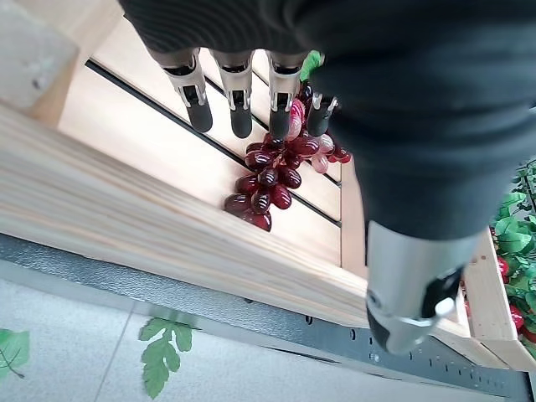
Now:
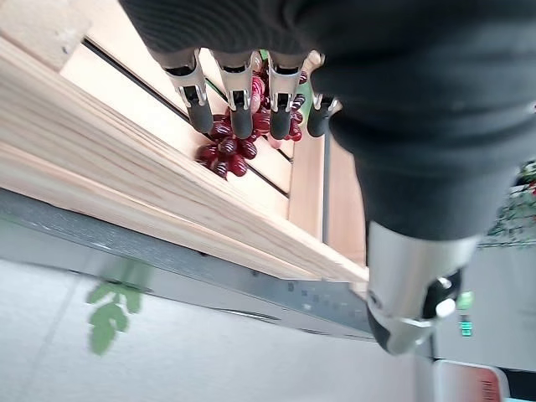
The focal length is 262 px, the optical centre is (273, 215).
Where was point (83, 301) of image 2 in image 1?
[136, 338]
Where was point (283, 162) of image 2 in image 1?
[331, 187]
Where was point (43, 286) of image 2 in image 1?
[100, 323]
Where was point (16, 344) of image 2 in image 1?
[73, 384]
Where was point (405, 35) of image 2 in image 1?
on the gripper
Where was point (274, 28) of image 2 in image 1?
on the gripper
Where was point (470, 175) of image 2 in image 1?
on the gripper
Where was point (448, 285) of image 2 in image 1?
on the gripper
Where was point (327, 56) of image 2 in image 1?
on the gripper
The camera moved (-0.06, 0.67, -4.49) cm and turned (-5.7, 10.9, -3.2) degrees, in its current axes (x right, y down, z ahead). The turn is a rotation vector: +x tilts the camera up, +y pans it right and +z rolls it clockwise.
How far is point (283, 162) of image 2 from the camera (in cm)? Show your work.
Match in image 1: (331, 187)
Lens distortion: small
Without the rotation = (331, 187) rotated by (5.7, -10.9, 3.2) degrees = (283, 163)
Shift in y = 163 - 162 = 1 px, too small to triangulate
Depth by eye ~ 41.8 cm
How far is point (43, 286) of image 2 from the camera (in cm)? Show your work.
Match in image 1: (100, 323)
Lens distortion: small
Without the rotation = (100, 323) rotated by (5.7, -10.9, 3.2) degrees = (20, 296)
Shift in x = 20 - 43 = -23 px
Pixels from centre = 20 - 273 = -253 px
Depth = (focal length * move right - pixels from centre * move ahead) / shift = (262 * (-0.06) - (-253) * (-4.49)) / (-23) = (-15.72 - 1135.97) / (-23) = -1151.69 / (-23) = 50.1 cm
